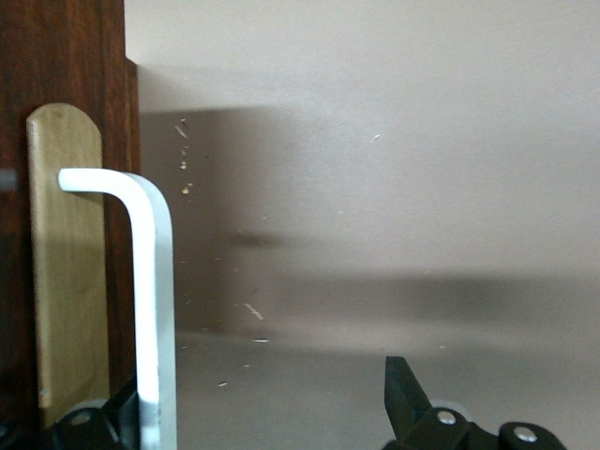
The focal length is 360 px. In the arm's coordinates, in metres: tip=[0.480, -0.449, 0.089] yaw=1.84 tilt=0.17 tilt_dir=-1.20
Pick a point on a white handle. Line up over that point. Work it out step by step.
White handle: at (144, 202)
Spot straight below the gripper: (311, 301)
Error right in the image ≈ -0.029 m
Error up in the image ≈ 0.076 m
Image right, in the arm's axes = (cos(yaw), sin(yaw)) = (cos(1.84), sin(1.84)) = (-0.266, 0.964)
Image up, in the arm's axes = (-sin(yaw), cos(yaw)) = (-0.964, -0.266)
Move = error right * image right + error up * image up = -0.029 * (-0.266, 0.964) + 0.076 * (-0.964, -0.266) = (-0.066, -0.048) m
Goal = tip + move = (0.480, -0.449) + (-0.066, -0.048) = (0.414, -0.497) m
Length of the move = sqrt((-0.066)^2 + (-0.048)^2) = 0.082 m
Lined up before the move (within 0.02 m)? 0.082 >= 0.02, so no
